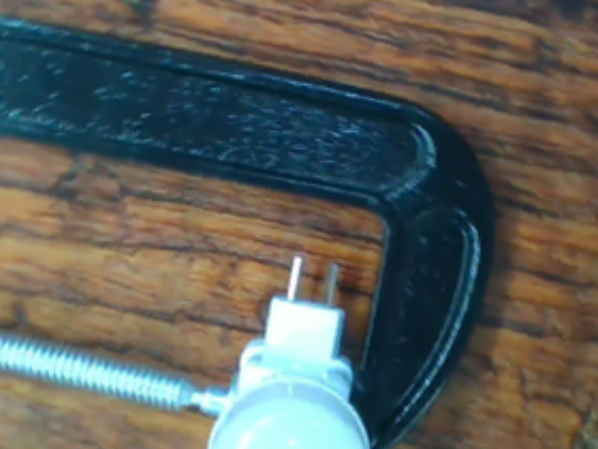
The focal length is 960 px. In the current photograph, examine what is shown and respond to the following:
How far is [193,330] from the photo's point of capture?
0.38 meters

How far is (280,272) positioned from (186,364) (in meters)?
0.05

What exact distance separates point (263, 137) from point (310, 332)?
7.5cm

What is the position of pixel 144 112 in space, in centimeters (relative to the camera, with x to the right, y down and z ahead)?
(-5.8, -4.2, 36.4)

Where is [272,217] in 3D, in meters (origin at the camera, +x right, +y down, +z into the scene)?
(-0.010, -0.003, 0.378)

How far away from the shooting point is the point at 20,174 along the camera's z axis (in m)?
0.38

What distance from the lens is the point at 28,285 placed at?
15.07 inches

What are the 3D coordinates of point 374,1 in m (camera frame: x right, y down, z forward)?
(0.029, -0.086, 0.371)

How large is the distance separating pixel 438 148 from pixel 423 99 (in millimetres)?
24

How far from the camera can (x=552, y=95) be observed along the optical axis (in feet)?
1.22

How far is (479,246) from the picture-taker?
361 millimetres

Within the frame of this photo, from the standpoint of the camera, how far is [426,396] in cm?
36.2

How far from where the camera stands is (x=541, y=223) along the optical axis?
37.4 cm

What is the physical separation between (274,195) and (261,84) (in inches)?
1.74

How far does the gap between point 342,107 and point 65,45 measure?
4.21 inches

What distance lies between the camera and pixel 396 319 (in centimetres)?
36.2

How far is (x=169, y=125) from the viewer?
36.4 centimetres

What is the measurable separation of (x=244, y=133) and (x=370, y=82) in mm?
54
